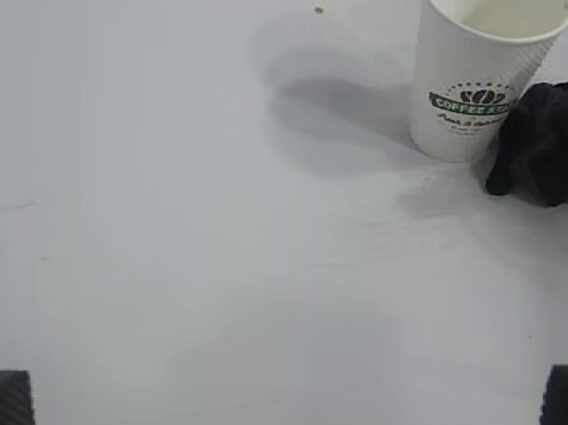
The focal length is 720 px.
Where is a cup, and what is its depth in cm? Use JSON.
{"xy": [498, 7], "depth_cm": 42.6}
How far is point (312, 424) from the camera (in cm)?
37.2
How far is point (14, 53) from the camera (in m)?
0.51
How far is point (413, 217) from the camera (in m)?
0.45
